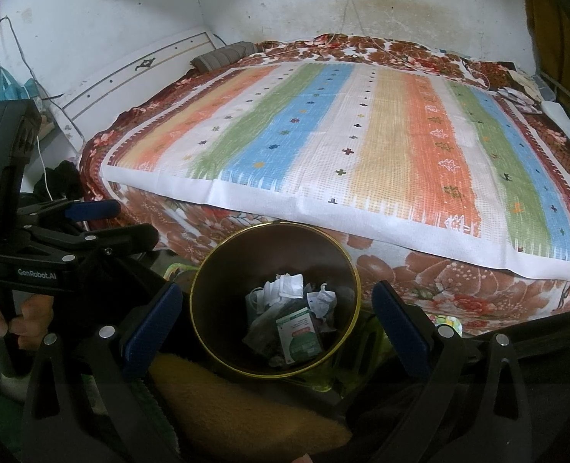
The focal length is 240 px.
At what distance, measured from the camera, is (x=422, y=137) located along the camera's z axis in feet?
1.32

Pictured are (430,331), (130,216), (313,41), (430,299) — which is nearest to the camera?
(430,331)

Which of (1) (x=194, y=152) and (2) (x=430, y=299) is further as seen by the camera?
(1) (x=194, y=152)

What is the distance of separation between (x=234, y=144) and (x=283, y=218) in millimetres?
210

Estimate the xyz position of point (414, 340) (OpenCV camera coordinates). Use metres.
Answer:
(0.050, 0.042, 0.073)

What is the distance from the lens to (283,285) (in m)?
0.46

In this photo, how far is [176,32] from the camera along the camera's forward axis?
0.96 metres

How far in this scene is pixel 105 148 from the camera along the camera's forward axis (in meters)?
0.61

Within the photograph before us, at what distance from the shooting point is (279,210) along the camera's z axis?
14.72 inches

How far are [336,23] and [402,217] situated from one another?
1304 mm

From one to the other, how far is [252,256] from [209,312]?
13.4cm

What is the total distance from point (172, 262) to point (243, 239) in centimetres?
75.9

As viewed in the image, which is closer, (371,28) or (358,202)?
(358,202)

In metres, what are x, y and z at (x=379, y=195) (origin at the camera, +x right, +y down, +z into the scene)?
(0.137, -0.050, 0.320)

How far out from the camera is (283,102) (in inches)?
22.87

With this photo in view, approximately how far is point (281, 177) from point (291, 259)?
16.7cm

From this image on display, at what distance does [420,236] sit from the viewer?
29.7 cm

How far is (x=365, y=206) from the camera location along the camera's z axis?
1.060ft

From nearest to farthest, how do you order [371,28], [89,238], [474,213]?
[89,238] → [474,213] → [371,28]

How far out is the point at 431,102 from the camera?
51.1cm

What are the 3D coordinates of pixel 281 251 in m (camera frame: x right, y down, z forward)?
(-0.007, 0.038, 0.446)

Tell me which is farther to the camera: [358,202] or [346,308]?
[346,308]

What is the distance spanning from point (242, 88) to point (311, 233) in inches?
25.80
